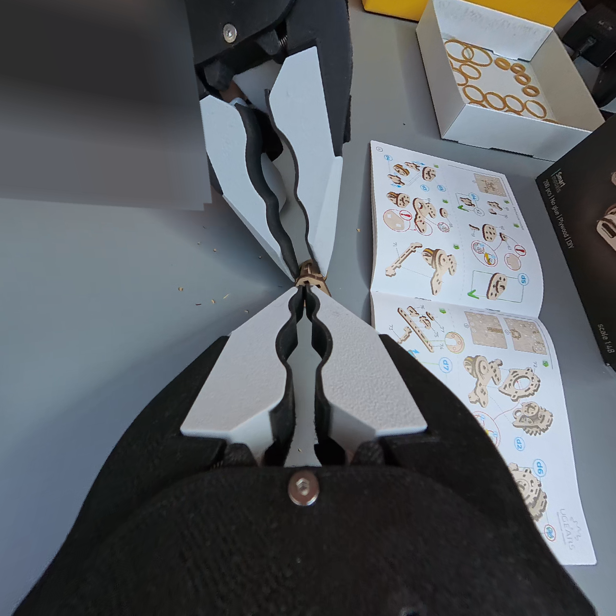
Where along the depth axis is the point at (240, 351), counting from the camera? ~89mm
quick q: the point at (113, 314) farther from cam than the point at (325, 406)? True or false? true
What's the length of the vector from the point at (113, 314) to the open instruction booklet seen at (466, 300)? ~238mm
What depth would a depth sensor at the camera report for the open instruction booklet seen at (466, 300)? ~196mm
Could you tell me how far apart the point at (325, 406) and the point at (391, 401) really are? ~18mm
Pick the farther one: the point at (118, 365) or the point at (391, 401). the point at (118, 365)
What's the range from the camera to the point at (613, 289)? ~201mm
